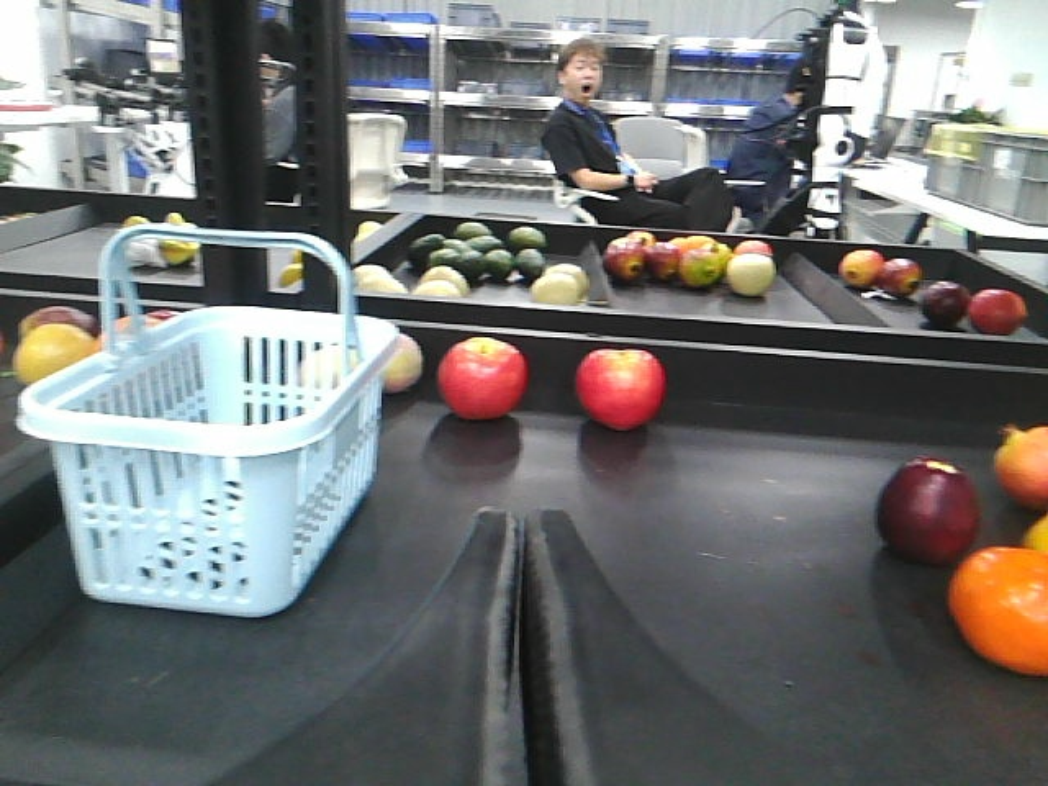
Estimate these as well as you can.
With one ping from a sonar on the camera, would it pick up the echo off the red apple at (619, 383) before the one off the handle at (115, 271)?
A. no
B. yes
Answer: A.
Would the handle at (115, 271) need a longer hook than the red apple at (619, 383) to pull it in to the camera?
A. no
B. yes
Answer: A.
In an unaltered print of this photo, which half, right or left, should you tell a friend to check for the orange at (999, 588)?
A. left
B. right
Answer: B.
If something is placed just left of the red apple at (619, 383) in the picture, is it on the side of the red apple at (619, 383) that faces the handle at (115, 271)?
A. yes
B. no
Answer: A.
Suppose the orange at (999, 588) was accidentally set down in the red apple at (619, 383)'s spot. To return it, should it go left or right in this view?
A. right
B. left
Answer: A.
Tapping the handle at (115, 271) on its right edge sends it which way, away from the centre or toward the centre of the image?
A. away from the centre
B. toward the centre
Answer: A.
